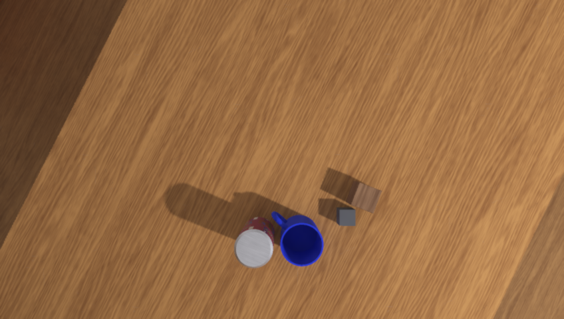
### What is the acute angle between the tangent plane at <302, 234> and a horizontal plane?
Approx. 0°

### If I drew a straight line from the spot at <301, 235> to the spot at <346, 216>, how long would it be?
Approx. 4.0 in

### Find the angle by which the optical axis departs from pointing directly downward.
Approx. 1°

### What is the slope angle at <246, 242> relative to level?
Approx. 0°

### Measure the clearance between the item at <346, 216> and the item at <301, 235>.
Approx. 1.6 in

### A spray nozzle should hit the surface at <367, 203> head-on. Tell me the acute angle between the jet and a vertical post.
Approx. 0°

